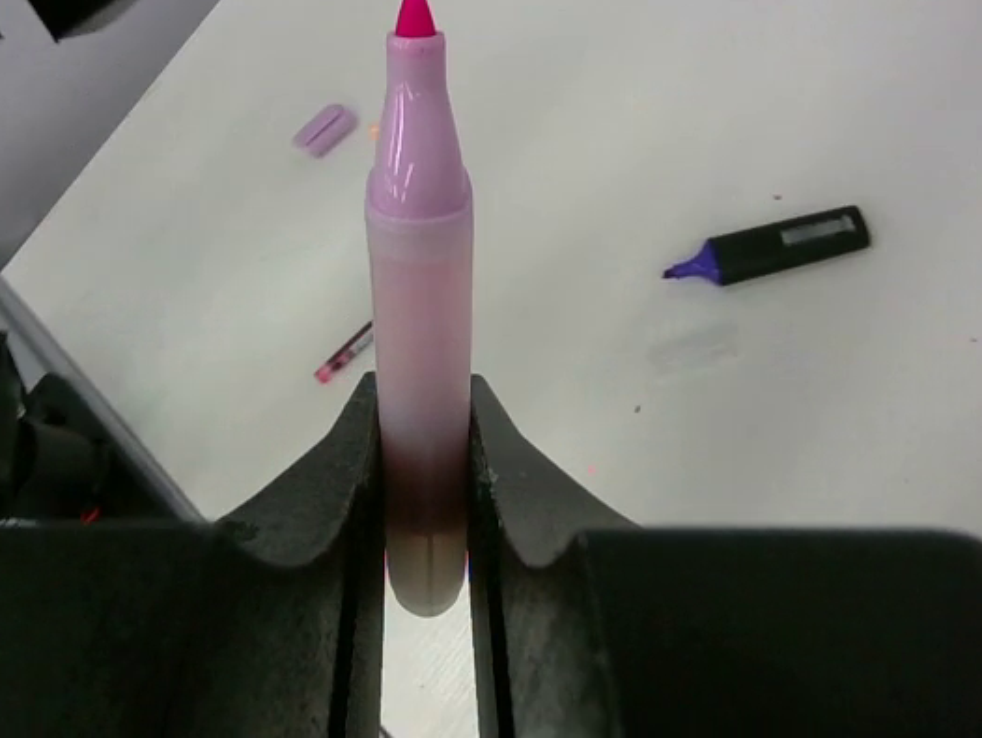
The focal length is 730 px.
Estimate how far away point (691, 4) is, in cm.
46.3
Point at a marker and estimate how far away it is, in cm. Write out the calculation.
Position in the image: (777, 247)
Edge pixels: (759, 227), (771, 273)
Size in pixels = sqrt((771 - 759)**2 + (273 - 227)**2) = 48 px
Actual size ~ 2.4 cm
Depth = focal length * actual size / size in pixels = 730 * 2.4 / 48 = 36.5 cm
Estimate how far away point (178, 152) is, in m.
0.62
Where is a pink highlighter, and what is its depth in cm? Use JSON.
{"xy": [420, 187], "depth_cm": 8.7}
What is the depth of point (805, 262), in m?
0.36
